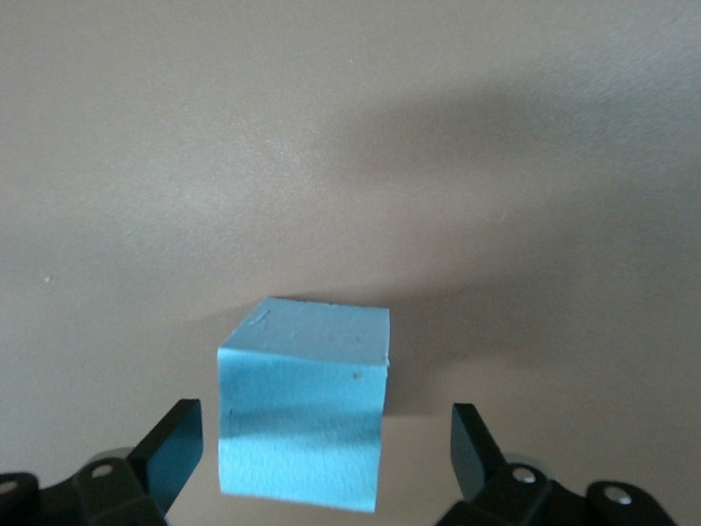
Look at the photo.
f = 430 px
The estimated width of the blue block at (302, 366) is 55 mm.
